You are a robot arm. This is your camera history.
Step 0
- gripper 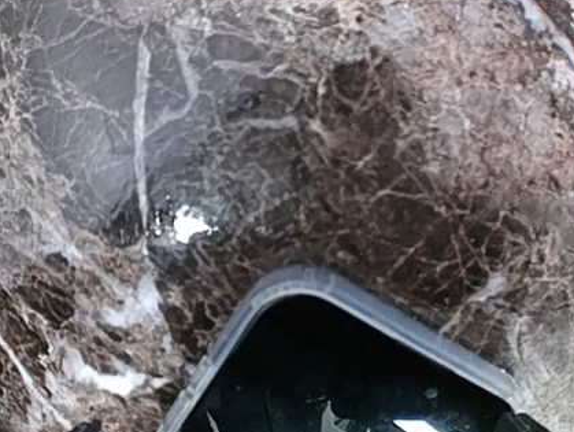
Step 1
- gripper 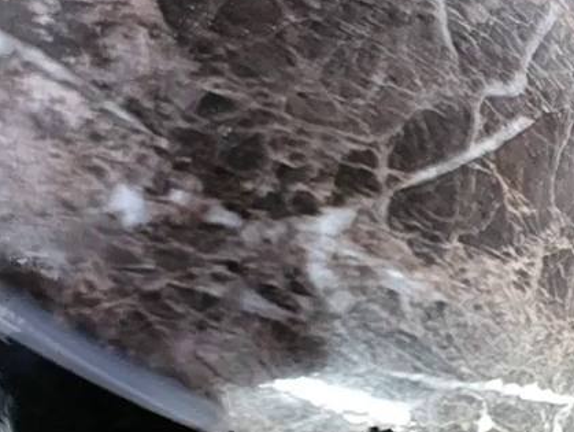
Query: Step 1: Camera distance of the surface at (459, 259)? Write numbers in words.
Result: one hundred fourteen millimetres
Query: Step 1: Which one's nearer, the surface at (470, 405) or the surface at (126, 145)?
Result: the surface at (126, 145)
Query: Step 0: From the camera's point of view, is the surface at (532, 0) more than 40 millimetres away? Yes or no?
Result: yes
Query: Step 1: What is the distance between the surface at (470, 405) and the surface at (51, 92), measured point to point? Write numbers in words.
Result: one hundred thirty-eight millimetres
